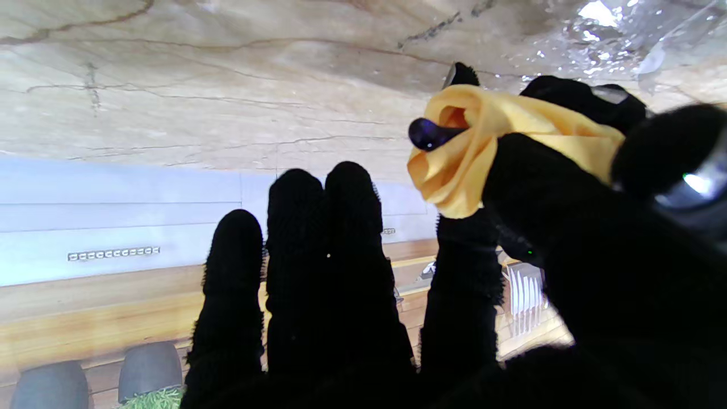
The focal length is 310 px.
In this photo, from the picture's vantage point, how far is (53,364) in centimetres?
29.2

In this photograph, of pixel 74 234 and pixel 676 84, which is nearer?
pixel 676 84

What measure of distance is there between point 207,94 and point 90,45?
0.188 feet

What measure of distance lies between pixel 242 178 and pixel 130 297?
7.22 inches

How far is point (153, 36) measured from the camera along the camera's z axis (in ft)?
0.426

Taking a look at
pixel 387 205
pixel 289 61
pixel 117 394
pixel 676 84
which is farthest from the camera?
pixel 387 205

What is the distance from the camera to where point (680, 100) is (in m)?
0.230

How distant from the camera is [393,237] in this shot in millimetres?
549

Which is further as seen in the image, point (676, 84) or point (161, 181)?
point (161, 181)

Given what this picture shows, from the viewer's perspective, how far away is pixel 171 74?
161 mm

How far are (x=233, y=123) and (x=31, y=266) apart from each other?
260mm

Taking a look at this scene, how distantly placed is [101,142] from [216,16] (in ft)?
0.703

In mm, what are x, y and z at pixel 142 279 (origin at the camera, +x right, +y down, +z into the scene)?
(-246, 84, 344)

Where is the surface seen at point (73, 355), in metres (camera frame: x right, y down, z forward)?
(-0.287, 0.150, 0.302)

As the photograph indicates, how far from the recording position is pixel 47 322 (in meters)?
0.295

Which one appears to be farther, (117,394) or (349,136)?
(117,394)

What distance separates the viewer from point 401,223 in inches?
22.25

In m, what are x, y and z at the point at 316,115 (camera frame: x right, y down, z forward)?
(-0.034, -0.064, 0.226)

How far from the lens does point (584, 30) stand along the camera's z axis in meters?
0.140

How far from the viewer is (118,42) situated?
0.436ft

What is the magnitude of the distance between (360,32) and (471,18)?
0.047 metres

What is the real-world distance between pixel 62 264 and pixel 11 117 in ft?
0.577

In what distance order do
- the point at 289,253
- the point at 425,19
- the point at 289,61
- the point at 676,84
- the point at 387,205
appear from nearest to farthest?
the point at 289,253 < the point at 425,19 < the point at 289,61 < the point at 676,84 < the point at 387,205
